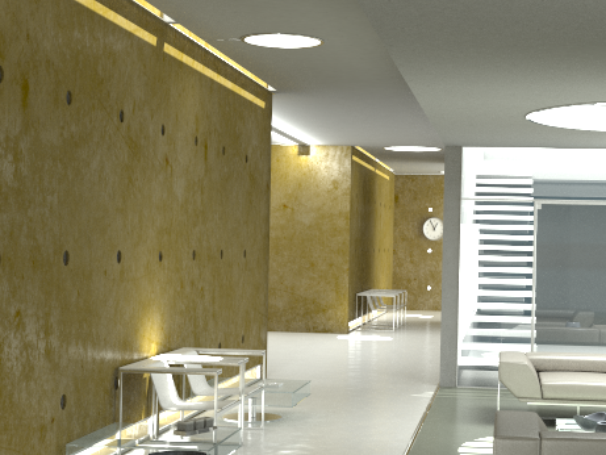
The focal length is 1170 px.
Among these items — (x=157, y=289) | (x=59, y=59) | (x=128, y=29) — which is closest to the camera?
(x=59, y=59)

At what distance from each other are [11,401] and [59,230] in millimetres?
1174

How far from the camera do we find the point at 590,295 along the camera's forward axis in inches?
499

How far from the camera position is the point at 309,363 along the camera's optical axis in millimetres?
15263

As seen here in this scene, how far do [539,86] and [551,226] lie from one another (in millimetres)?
4969

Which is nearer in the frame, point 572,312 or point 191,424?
point 191,424

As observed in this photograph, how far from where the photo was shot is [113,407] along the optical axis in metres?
8.34

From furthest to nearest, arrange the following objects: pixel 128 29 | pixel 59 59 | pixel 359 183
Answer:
pixel 359 183
pixel 128 29
pixel 59 59

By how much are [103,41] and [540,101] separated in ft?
10.8

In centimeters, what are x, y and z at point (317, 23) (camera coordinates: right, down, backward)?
(12, -160, -918)

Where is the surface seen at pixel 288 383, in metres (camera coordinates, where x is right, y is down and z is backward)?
(-0.13, 1.42, -10.59)

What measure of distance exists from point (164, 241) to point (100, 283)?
151 cm

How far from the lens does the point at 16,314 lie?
264 inches

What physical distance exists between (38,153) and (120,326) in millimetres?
1888

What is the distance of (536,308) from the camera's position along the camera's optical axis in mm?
12770

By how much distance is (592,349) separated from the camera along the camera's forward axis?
12.7 meters

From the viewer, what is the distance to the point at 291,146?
20591 mm

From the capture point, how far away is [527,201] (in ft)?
42.2

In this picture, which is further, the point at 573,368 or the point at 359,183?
the point at 359,183

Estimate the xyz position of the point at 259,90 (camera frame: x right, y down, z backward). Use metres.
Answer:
(-0.47, -1.51, -12.92)

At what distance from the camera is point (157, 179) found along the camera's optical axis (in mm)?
9267

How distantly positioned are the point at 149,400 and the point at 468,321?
4864mm

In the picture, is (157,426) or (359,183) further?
(359,183)
